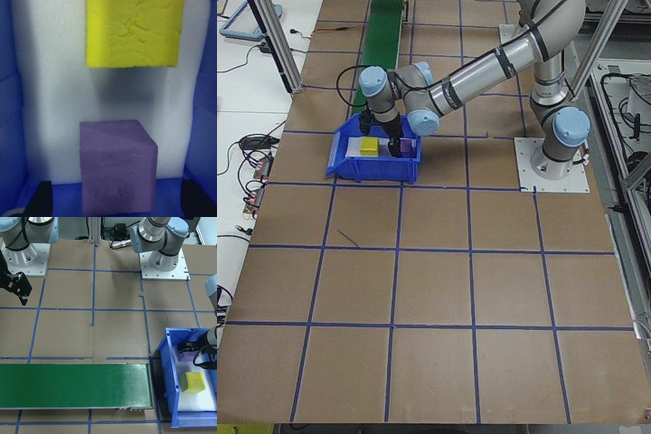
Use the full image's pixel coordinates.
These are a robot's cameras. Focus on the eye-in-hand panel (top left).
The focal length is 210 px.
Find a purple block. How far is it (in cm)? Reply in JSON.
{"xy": [116, 171], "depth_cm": 15.8}
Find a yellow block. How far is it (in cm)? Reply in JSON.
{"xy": [133, 32], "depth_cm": 12.6}
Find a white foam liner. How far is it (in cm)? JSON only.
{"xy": [50, 114], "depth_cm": 20.1}
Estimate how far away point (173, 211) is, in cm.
20.3
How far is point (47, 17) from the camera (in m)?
0.18
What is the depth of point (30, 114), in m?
0.20
